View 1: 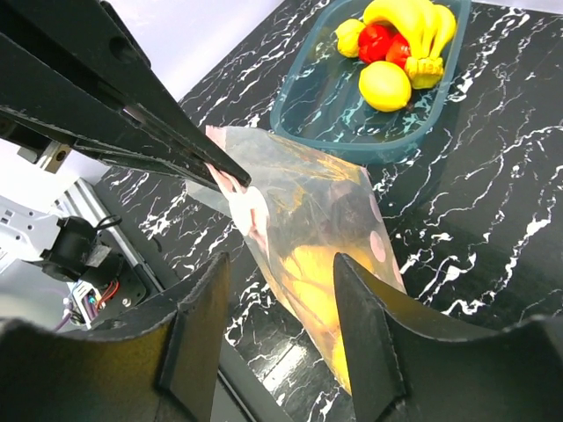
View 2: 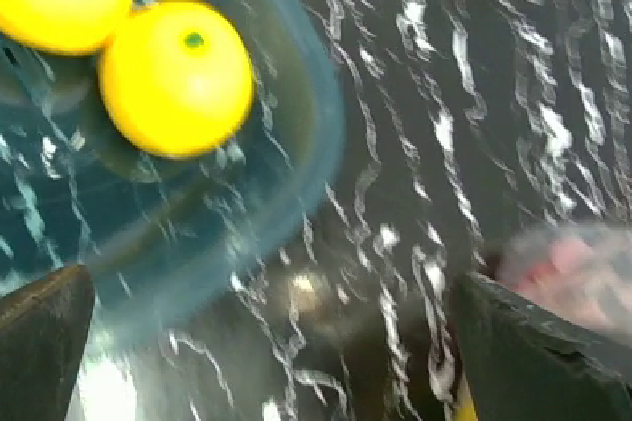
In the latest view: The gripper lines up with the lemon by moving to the left.
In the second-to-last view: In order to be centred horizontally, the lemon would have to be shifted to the left.
